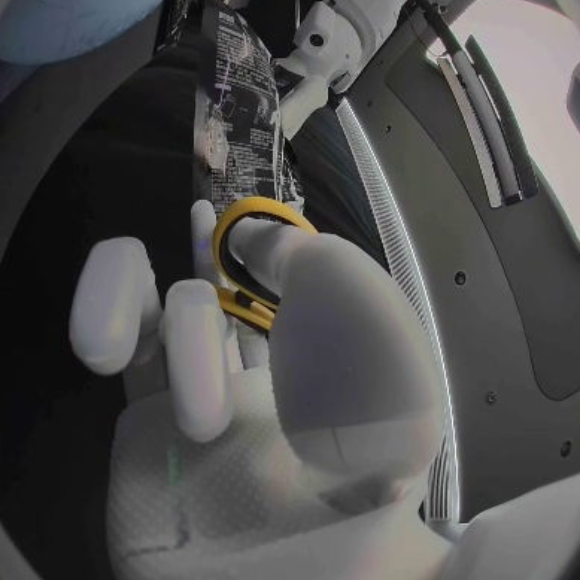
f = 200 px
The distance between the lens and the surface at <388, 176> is 1.59 m.
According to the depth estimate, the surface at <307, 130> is 1.48 m from the camera.
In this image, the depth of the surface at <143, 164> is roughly 0.54 m.
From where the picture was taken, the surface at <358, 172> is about 1.86 m away.
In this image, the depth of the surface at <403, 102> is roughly 1.47 m.
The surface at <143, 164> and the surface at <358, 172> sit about 1.91 m from each other.
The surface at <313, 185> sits 1.23 m from the camera.
